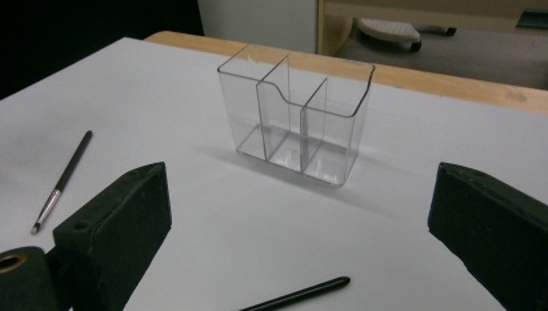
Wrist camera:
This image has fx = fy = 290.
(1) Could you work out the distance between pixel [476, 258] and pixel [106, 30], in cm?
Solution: I'd say 158.1 centimeters.
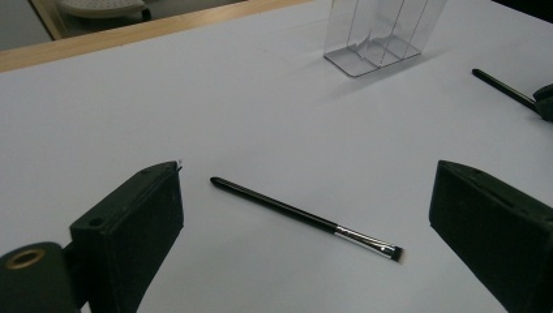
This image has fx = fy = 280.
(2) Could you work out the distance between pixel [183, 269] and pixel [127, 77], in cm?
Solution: I'd say 23.0 centimeters.
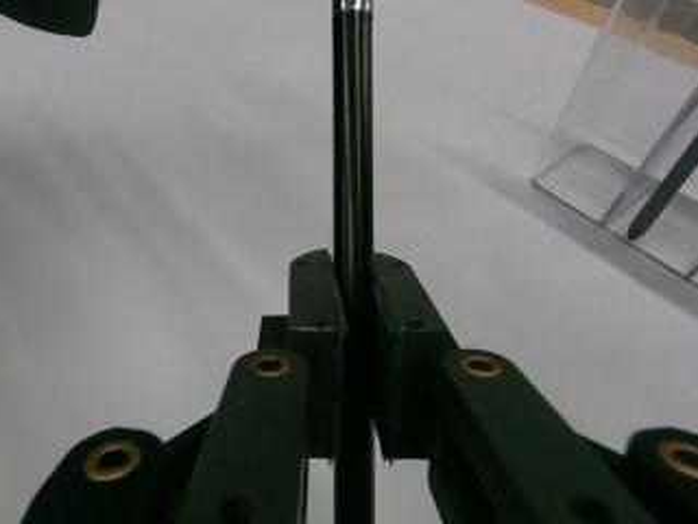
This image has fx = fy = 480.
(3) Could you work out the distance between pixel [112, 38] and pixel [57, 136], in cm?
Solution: I'd say 12.3 centimeters.
